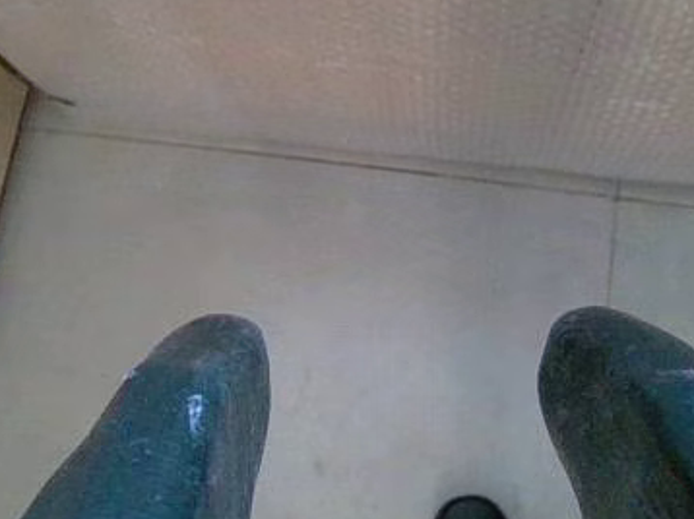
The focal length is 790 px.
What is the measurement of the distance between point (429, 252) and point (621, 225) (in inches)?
6.51

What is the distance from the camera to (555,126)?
57.9 cm

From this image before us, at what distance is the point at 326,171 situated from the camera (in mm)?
710

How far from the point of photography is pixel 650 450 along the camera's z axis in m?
0.068

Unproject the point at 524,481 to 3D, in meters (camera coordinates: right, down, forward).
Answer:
(0.147, 0.184, 0.643)

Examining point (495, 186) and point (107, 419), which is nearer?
point (107, 419)

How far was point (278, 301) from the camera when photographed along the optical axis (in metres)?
0.692

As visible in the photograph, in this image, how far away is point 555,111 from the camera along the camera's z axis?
1.813ft

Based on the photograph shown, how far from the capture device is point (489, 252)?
2.226 ft

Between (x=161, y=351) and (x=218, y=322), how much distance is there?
12 millimetres

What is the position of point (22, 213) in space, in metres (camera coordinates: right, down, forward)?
(-0.301, -0.042, 0.731)

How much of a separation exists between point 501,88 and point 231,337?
0.475m

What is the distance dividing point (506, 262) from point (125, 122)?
374 millimetres

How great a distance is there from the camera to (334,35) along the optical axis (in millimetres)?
506

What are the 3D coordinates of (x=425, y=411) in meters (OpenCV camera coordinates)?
(0.067, 0.129, 0.661)

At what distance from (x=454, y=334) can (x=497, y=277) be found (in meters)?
0.061

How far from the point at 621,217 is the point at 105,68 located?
1.448 feet

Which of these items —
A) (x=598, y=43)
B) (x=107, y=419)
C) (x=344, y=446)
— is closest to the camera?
(x=107, y=419)

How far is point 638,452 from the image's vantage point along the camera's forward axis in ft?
0.232

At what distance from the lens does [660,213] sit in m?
0.667

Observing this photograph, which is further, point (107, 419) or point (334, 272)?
point (334, 272)

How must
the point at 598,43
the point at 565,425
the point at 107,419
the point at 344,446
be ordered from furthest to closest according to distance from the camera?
1. the point at 344,446
2. the point at 598,43
3. the point at 565,425
4. the point at 107,419

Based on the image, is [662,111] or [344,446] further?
[344,446]
